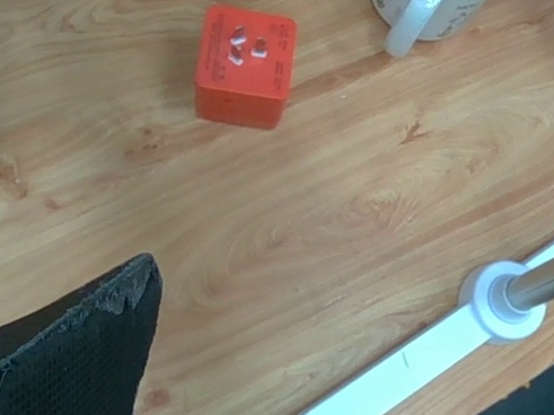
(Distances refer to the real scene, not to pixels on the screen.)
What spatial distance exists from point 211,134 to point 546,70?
0.287 metres

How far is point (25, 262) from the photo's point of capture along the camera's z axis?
487 mm

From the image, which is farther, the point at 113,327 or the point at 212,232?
the point at 212,232

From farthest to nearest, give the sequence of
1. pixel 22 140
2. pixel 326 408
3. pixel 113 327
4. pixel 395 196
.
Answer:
pixel 395 196, pixel 22 140, pixel 326 408, pixel 113 327

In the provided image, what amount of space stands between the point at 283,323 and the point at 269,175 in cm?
10.5

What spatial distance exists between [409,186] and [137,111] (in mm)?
203

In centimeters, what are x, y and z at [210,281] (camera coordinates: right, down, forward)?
(-4.3, 4.9, 50.4)

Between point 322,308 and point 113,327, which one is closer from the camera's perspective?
point 113,327

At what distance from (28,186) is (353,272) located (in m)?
0.224

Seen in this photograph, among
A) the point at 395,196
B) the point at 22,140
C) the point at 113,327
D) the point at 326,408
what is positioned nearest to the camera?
the point at 113,327

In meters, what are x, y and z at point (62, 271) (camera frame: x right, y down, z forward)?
(-0.134, 0.040, 0.489)

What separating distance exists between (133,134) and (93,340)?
0.412 meters

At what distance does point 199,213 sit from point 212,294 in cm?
5.6

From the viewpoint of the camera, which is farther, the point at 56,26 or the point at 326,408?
the point at 56,26

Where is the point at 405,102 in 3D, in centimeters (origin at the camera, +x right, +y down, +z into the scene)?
(10.1, -8.2, 56.2)

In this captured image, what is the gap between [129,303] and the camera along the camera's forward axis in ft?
0.446

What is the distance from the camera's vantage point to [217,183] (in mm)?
521

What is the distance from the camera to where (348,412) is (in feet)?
1.555

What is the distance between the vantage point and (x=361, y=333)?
1.680 feet

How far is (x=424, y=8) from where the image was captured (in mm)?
471

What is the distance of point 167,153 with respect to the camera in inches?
20.46

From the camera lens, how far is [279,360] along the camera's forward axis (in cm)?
49.9

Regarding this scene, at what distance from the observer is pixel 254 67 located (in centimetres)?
48.0
